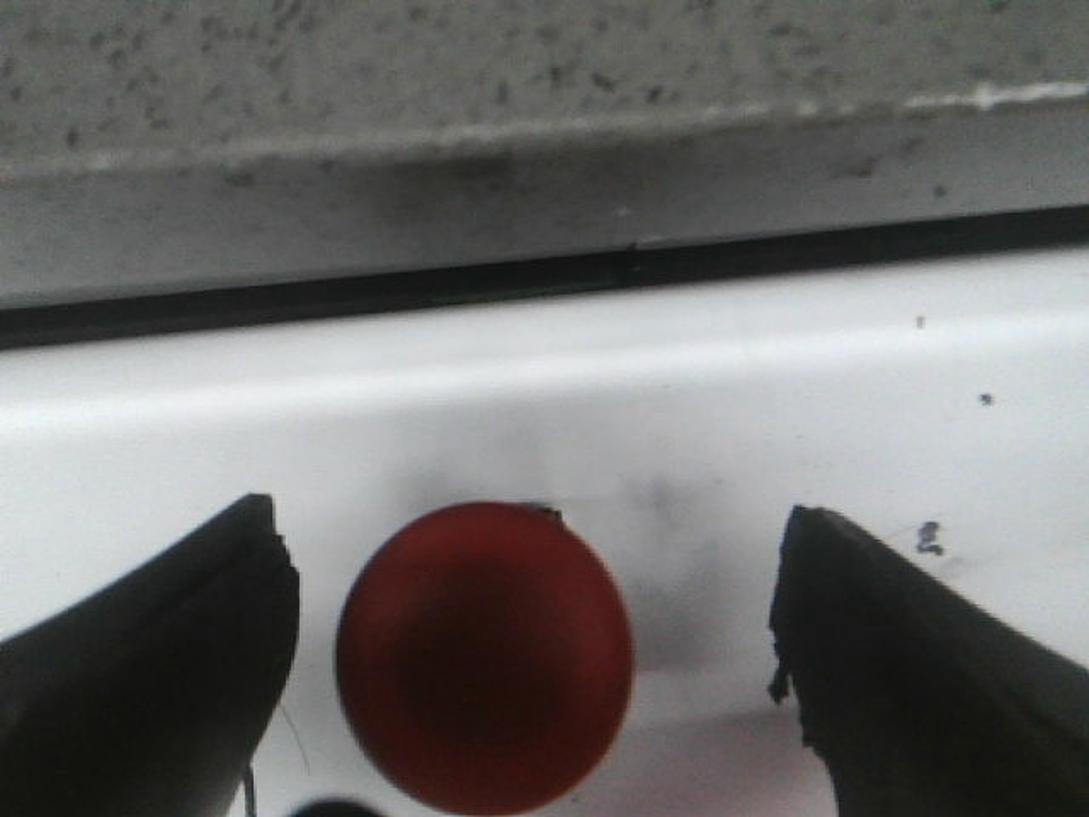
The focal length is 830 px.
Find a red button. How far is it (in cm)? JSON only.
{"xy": [485, 637], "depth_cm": 10.8}
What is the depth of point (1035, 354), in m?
0.200
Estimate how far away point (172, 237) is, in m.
0.125
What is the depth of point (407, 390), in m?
0.193
